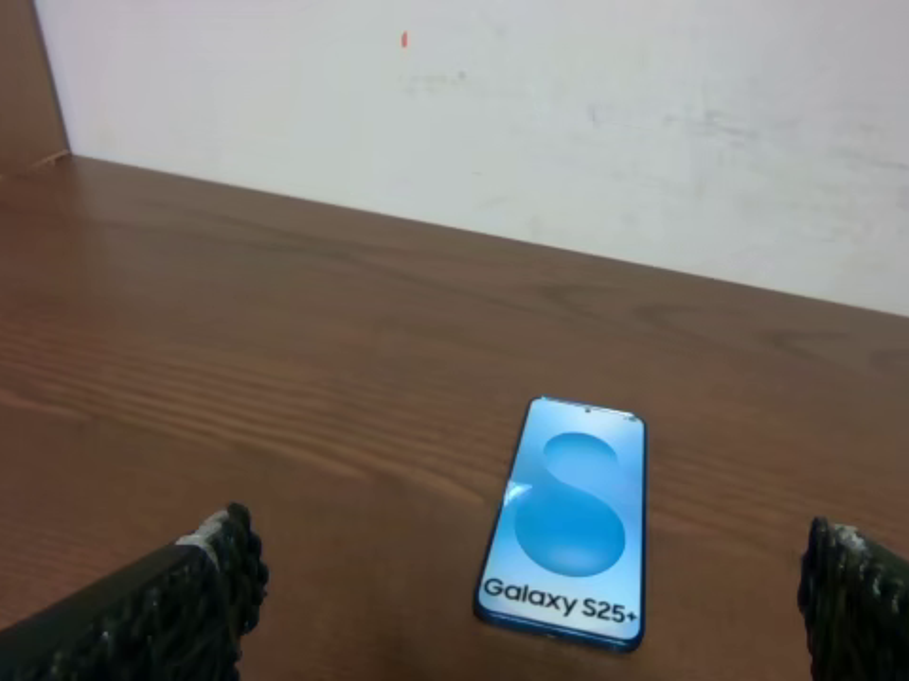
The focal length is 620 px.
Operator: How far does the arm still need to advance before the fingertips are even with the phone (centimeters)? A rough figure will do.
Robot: Approximately 14 centimetres.
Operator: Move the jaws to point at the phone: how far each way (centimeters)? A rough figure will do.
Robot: 1 centimetre to the right, then 15 centimetres down.
